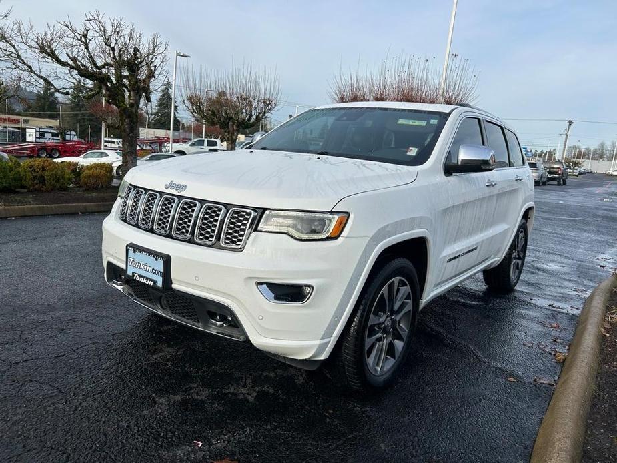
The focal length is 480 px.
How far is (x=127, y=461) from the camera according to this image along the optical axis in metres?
2.25

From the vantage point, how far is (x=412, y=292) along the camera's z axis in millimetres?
3219

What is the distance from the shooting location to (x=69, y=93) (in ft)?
45.9

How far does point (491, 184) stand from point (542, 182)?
127 ft

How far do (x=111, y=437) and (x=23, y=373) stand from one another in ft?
3.14

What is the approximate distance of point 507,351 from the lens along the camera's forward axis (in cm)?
399

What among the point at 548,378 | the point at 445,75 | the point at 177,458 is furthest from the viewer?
the point at 445,75

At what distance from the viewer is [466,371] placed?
3541 millimetres

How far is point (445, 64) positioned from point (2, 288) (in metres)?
19.8

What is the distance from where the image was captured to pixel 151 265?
2.72 meters

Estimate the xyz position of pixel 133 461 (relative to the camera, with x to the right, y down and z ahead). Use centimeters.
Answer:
(-82, 108, 226)

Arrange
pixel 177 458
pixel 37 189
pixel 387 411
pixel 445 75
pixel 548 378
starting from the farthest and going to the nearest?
pixel 445 75
pixel 37 189
pixel 548 378
pixel 387 411
pixel 177 458

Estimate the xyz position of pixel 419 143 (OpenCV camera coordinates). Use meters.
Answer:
(0.83, -0.66, 3.60)

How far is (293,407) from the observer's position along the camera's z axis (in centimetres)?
284

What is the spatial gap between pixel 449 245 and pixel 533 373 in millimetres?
1157

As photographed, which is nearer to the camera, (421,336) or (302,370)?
(302,370)

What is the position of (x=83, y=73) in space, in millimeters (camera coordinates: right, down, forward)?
(-6108, -4274, 13039)

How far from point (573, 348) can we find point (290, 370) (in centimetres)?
229

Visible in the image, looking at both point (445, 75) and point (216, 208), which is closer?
point (216, 208)

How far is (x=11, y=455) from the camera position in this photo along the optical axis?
7.29 feet

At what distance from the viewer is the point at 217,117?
26.5 meters

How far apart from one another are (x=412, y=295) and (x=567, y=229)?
10741 millimetres

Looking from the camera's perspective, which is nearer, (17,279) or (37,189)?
(17,279)
